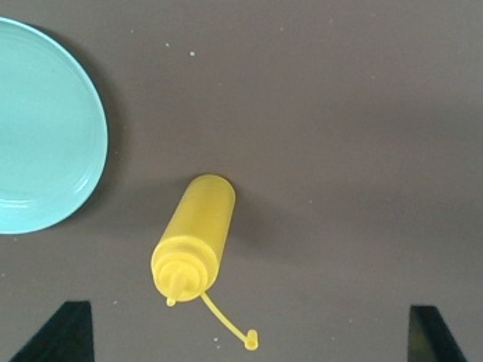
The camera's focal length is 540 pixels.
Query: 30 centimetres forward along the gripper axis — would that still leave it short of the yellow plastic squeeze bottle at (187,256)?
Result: no
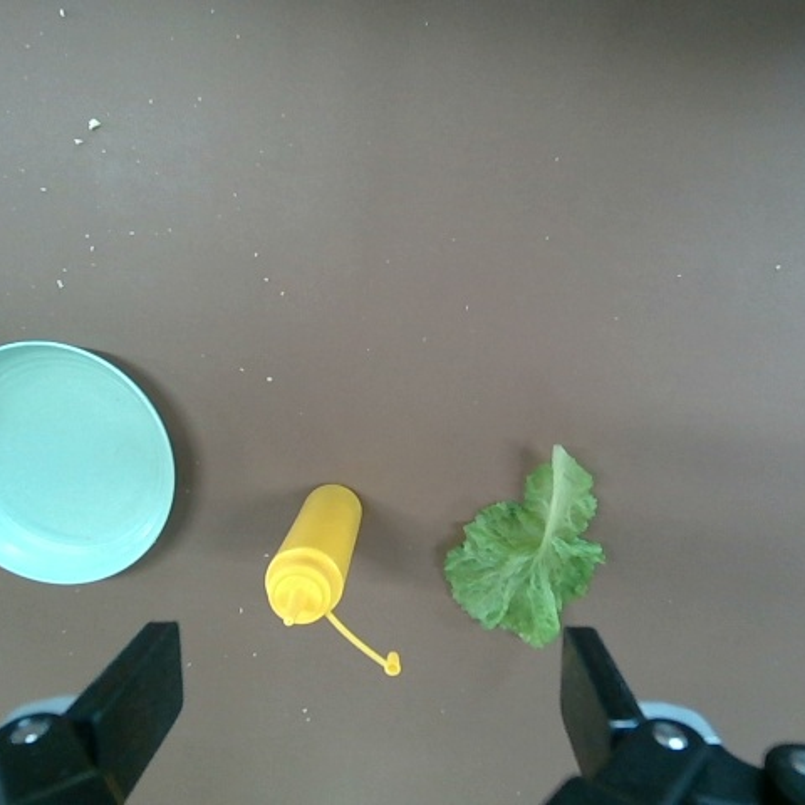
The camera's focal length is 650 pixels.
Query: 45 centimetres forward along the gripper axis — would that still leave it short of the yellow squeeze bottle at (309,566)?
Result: no
